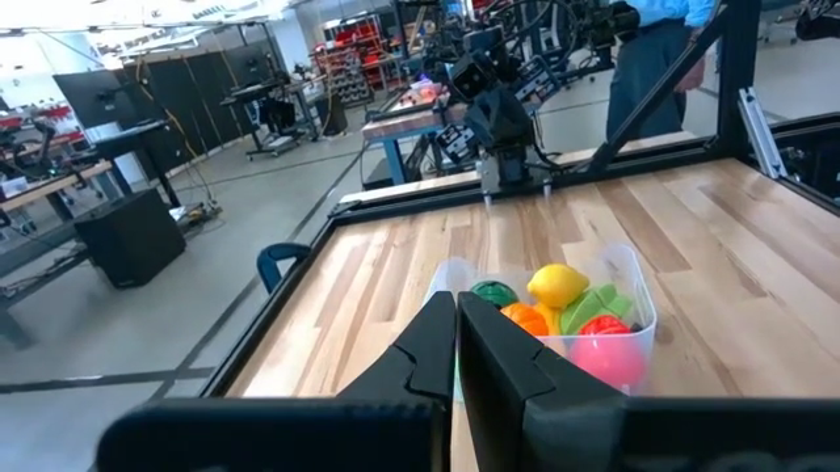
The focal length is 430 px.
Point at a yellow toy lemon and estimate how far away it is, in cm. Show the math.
Location: (558, 283)
Opposite edges: (539, 302), (572, 269)
Size in the image = sqrt((572 - 539)^2 + (302 - 269)^2) = 47 px
Real size: about 4.6 cm
Distance from the camera = focal length * real size / size in the image = 430 * 4.6 / 47 = 42.1 cm
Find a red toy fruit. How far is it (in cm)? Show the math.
Location: (608, 355)
Opposite edges: (579, 338), (644, 374)
Size in the image = sqrt((644 - 579)^2 + (374 - 338)^2) = 74 px
Real size: about 6.0 cm
Distance from the camera = focal length * real size / size in the image = 430 * 6.0 / 74 = 34.9 cm
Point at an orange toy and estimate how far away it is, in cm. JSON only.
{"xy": [534, 320], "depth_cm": 39.4}
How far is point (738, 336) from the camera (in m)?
0.384
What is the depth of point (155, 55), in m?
4.482
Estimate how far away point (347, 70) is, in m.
5.147
